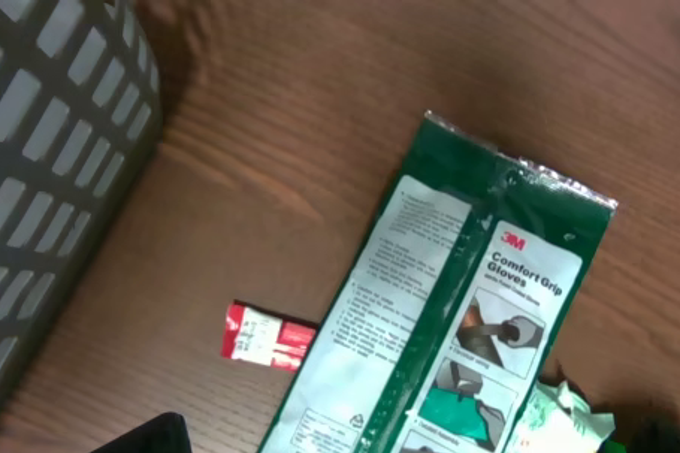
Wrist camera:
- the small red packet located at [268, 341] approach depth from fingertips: 18.2 centimetres
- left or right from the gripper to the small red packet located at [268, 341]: left
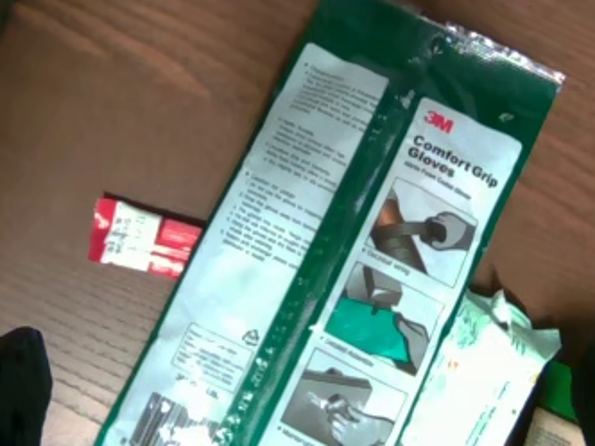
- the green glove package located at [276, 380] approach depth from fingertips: 13.6 centimetres
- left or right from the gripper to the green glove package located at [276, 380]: left
